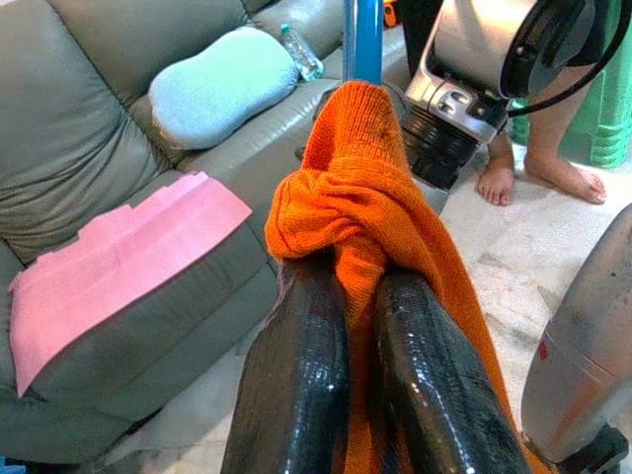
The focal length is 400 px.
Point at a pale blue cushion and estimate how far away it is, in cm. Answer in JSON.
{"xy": [202, 98], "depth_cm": 110.7}
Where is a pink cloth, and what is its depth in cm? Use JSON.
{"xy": [130, 249], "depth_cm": 90.7}
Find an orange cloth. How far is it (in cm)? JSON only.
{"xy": [354, 201], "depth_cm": 7.9}
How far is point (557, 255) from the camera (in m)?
0.972
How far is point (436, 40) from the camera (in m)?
0.248
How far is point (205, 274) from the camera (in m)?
0.883
